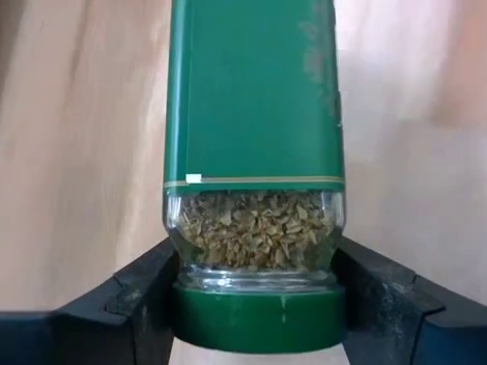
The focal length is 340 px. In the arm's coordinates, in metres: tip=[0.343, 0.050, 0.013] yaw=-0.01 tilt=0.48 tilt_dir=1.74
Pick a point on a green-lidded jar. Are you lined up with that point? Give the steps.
Green-lidded jar: pixel (253, 202)
Spot straight below the gripper: (249, 247)
Error right in the image ≈ 0.001 m
Error up in the image ≈ 0.012 m
Image right, in the arm's axes = (cos(yaw), sin(yaw)) = (cos(-0.01), sin(-0.01)) = (1.000, -0.010)
Image up, in the arm's axes = (-sin(yaw), cos(yaw)) = (0.010, 1.000)
Move = error right × image right + error up × image up = 0.001 × (1.000, -0.010) + 0.012 × (0.010, 1.000) = (0.001, 0.012) m
New position = tip + move = (0.343, 0.050) + (0.001, 0.012) = (0.344, 0.062) m
Distance to move = √(0.001² + 0.012²) = 0.012 m
Lined up (within 0.02 m)? 0.012 < 0.02, so yes
